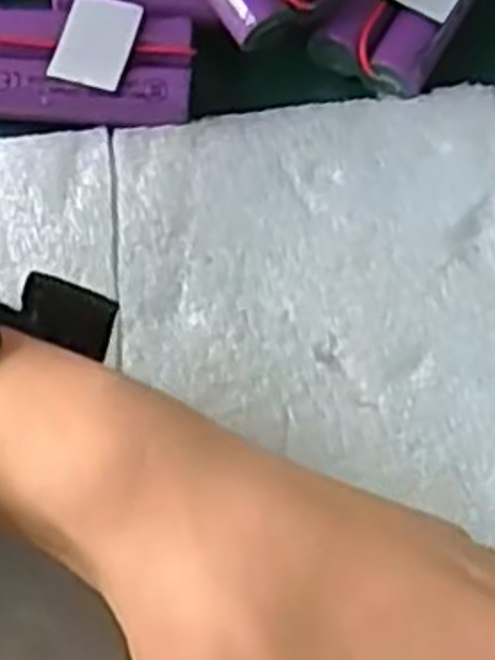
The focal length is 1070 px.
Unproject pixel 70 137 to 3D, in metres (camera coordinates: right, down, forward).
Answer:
(-0.051, -0.056, 0.304)

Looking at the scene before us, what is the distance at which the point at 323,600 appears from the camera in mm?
190

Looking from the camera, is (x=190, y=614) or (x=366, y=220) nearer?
(x=190, y=614)

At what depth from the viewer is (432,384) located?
0.925 feet

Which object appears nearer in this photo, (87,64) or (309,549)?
(309,549)

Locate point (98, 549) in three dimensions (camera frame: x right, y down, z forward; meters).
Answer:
(-0.026, 0.038, 0.190)

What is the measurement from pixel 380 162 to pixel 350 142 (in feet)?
0.036

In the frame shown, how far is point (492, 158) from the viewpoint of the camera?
30.5cm

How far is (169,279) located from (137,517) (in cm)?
11.0

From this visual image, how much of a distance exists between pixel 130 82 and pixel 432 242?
9.7 centimetres

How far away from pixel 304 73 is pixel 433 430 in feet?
0.371

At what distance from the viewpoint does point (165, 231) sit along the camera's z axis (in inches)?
11.53

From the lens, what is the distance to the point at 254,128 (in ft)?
1.009

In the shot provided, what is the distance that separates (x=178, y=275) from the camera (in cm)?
29.0

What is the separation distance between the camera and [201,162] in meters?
0.302

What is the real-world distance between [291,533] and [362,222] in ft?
0.405

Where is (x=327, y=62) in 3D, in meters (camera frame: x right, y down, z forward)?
(0.024, -0.081, 0.319)

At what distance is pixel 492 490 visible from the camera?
0.274 metres

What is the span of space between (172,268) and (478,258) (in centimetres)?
8.3

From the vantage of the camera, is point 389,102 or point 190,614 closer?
point 190,614

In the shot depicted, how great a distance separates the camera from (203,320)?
0.286 meters
